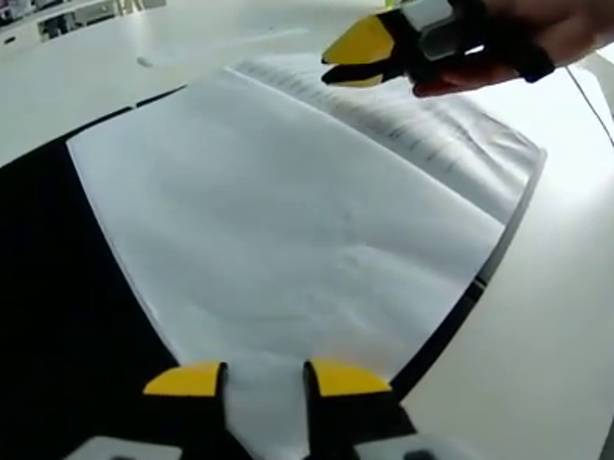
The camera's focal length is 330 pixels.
* **measured depth of the point at (482, 190):** 21 cm
* **measured depth of the point at (390, 221):** 18 cm
* **measured depth of the point at (120, 126):** 24 cm
